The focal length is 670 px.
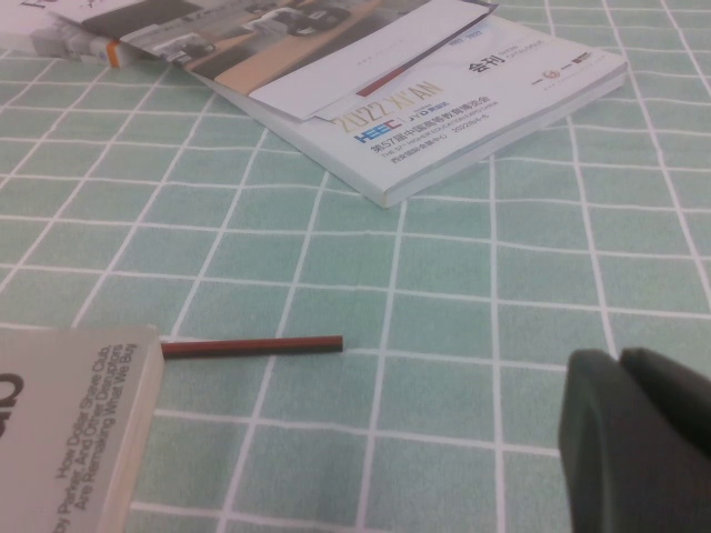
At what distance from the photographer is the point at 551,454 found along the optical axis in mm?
249

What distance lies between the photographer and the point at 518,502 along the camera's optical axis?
235mm

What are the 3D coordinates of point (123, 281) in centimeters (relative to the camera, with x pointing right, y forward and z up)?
(-11.0, 33.4, -0.4)

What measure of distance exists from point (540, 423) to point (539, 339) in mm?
44

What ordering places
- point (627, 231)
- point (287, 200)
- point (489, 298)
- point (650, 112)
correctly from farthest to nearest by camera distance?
1. point (650, 112)
2. point (287, 200)
3. point (627, 231)
4. point (489, 298)

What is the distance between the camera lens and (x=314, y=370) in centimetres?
28.4

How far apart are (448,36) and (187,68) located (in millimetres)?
184

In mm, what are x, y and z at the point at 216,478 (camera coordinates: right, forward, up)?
(-48, 248, -75)

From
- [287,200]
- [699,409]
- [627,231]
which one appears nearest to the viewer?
[699,409]

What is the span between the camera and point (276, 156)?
16.26 inches

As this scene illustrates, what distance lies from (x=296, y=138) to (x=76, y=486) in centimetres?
24.9

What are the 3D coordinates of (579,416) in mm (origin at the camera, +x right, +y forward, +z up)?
(37, 106, -22)

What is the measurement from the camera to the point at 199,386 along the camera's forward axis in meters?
0.28

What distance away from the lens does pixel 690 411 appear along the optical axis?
3.62 inches

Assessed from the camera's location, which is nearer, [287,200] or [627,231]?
[627,231]

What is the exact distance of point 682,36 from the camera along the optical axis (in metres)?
0.51

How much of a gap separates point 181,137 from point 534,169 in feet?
0.73

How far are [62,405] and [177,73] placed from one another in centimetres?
32.7

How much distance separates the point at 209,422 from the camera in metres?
0.27

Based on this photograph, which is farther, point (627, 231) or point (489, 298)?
point (627, 231)

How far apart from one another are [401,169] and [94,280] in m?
0.17

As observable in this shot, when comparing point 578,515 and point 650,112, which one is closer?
point 578,515

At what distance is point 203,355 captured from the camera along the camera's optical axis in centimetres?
29.1
